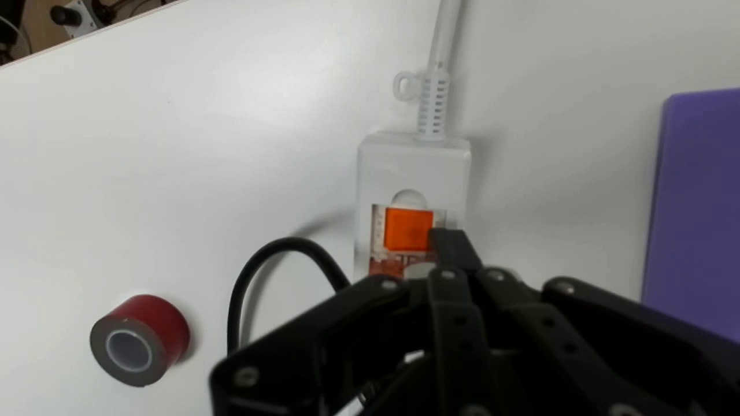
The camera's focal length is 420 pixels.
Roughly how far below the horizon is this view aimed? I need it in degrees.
about 70 deg
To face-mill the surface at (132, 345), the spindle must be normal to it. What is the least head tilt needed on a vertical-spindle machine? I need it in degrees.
about 2 deg
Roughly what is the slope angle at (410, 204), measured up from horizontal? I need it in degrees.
about 9 deg
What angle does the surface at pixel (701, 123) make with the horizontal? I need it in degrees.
about 1 deg
